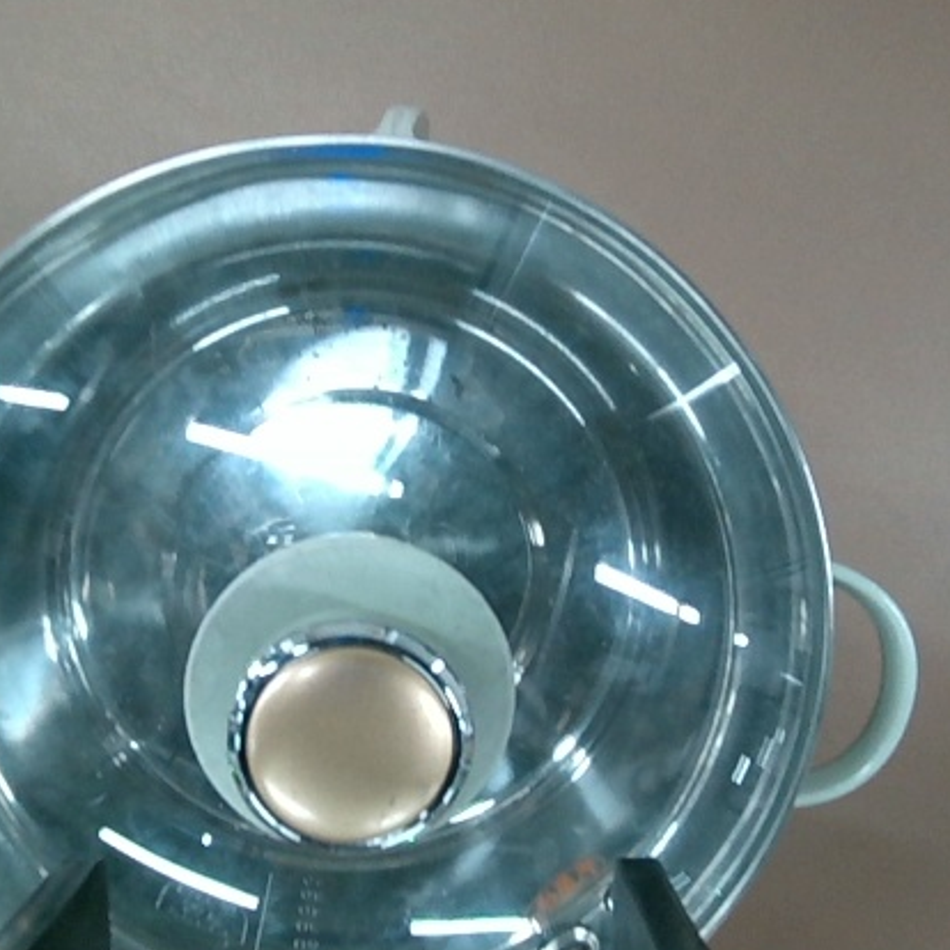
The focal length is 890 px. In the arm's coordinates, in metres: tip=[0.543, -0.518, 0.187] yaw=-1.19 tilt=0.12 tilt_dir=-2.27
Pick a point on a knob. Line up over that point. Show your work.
Knob: pixel (352, 740)
Spot straight below the gripper: (362, 864)
Offset right in the picture ≈ -0.001 m
Offset up in the picture ≈ 0.024 m
Picture right, in the arm's axes = (cos(yaw), sin(yaw)) = (cos(-1.19), sin(-1.19)) = (0.372, -0.928)
Picture up, in the arm's axes = (-sin(yaw), cos(yaw)) = (0.928, 0.372)
Move = offset right × picture right + offset up × picture up = -0.001 × (0.372, -0.928) + 0.024 × (0.928, 0.372) = (0.022, 0.010) m
Goal = tip + move = (0.543, -0.518) + (0.022, 0.010) = (0.565, -0.508) m
Distance to move = √(0.022² + 0.010²) = 0.024 m
Lined up to begin with (within 0.02 m)? 0.024 ≥ 0.02, so no
